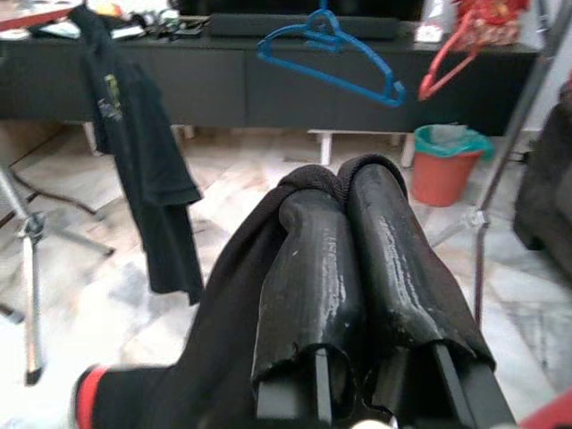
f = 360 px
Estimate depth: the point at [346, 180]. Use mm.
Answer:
~90 mm
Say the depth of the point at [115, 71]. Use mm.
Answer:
~553 mm
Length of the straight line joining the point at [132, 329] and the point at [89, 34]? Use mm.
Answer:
~716 mm
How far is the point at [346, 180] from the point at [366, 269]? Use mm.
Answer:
~32 mm
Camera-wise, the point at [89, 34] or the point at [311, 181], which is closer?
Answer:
The point at [311, 181]
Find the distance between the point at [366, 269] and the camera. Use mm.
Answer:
~64 mm
